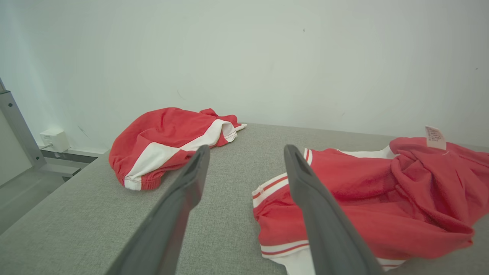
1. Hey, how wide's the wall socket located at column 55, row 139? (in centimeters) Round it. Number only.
10
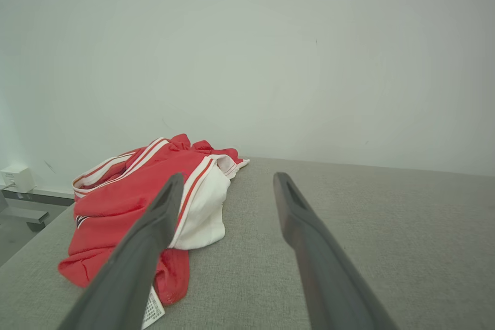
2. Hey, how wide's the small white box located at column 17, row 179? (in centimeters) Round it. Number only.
10
